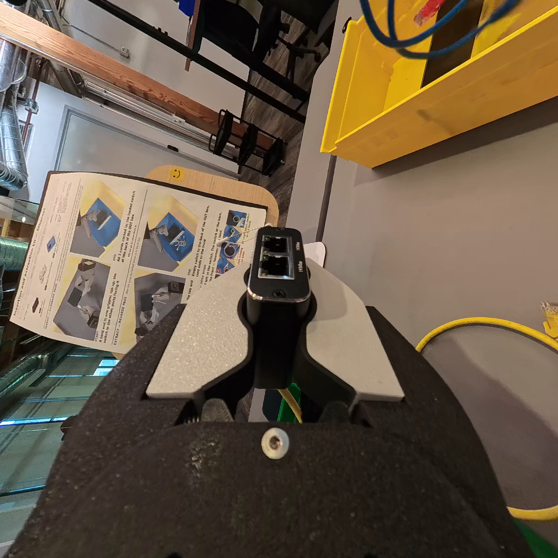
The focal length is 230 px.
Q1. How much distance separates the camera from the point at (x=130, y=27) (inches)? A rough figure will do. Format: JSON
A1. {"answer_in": 150}

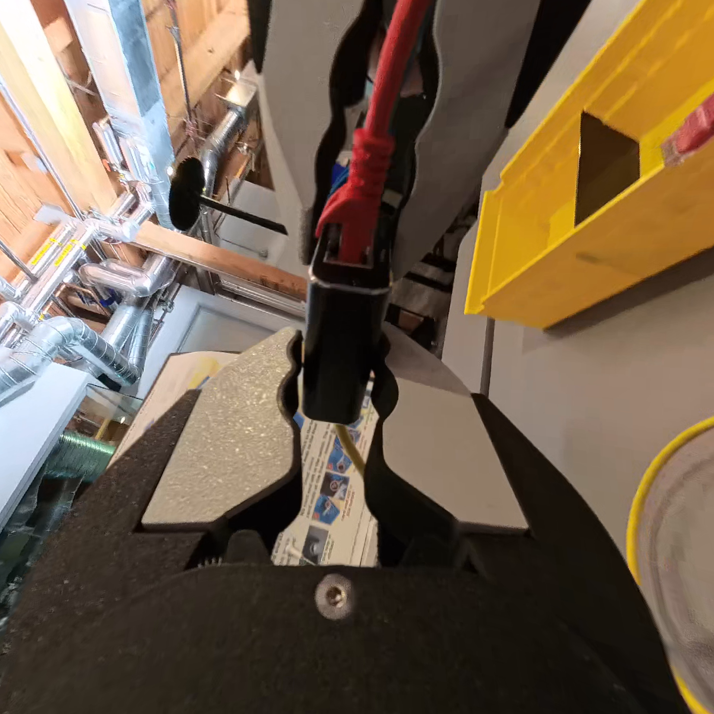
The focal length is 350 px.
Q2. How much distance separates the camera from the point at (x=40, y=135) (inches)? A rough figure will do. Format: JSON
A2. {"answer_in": 85}

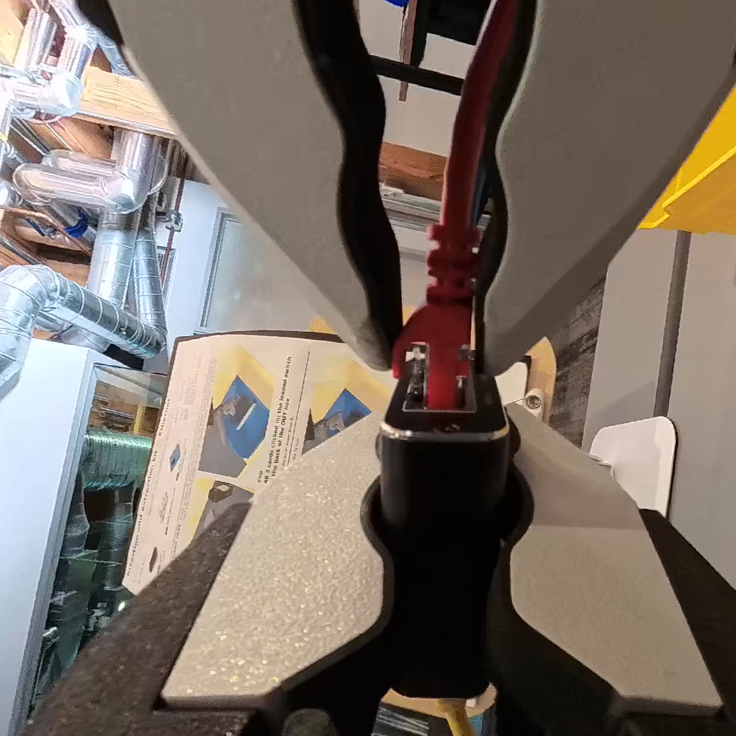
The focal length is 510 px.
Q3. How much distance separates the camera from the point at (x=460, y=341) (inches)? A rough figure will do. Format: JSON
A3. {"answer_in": 3}

